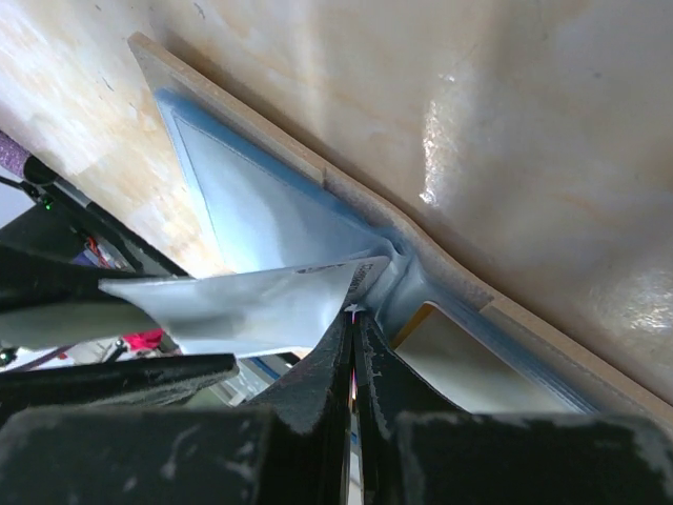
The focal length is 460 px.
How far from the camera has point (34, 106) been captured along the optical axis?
26.8 centimetres

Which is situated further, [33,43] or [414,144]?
[33,43]

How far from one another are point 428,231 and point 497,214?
2.0cm

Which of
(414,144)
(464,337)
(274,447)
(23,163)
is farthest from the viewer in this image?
(23,163)

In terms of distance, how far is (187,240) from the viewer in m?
0.253

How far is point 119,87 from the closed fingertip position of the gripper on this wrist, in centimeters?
10.9

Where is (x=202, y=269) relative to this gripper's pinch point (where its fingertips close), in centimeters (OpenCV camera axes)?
(-8.8, -1.1, 13.7)

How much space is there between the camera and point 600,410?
0.093 metres

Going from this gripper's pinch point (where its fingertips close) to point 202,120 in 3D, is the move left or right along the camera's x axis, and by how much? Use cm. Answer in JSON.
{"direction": "left", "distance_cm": 3.8}

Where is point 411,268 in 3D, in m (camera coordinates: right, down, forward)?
(0.017, 0.004, 0.099)

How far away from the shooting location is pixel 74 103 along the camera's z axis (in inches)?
8.13

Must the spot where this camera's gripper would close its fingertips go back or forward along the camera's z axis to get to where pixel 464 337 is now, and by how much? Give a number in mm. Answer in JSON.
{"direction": "back", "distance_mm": 48}

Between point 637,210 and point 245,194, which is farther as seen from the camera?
point 245,194

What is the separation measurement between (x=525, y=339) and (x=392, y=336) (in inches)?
1.69

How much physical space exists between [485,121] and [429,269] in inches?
1.50

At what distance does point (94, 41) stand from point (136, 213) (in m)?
0.170

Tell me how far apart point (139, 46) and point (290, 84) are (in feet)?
0.142

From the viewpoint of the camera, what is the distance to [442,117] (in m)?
0.070

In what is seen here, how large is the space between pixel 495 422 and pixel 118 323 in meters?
0.118

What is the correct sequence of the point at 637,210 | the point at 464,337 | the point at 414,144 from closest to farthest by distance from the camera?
1. the point at 637,210
2. the point at 414,144
3. the point at 464,337

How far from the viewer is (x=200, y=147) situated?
0.388ft

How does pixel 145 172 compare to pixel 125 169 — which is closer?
pixel 145 172

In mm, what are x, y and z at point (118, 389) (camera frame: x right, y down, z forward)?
(-49, 31, 106)

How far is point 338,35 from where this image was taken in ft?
0.239

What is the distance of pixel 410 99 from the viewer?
72mm

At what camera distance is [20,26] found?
17.9 centimetres

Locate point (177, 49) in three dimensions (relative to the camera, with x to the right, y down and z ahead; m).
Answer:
(-0.038, -0.049, 0.111)
